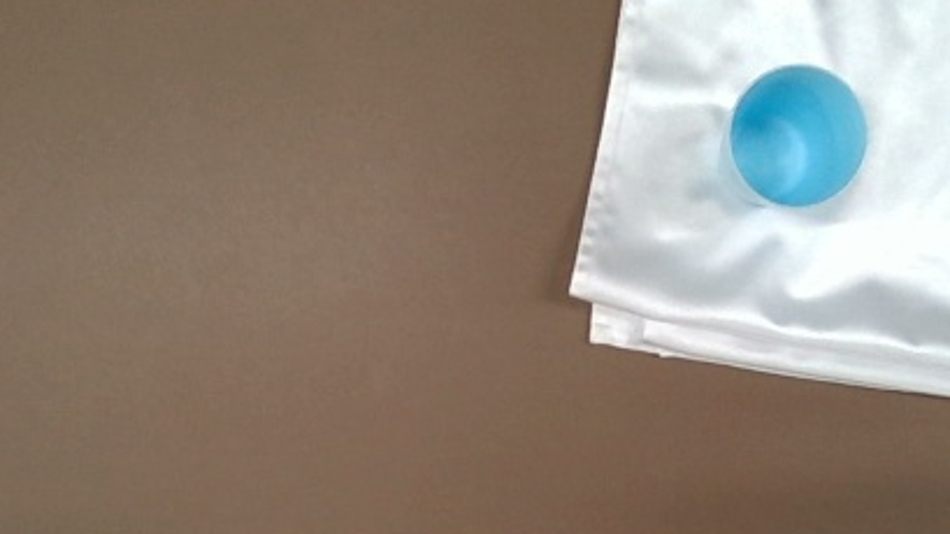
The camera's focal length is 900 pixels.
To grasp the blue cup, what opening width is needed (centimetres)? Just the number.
7.2
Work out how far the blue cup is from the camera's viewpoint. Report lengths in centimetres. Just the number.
48.3
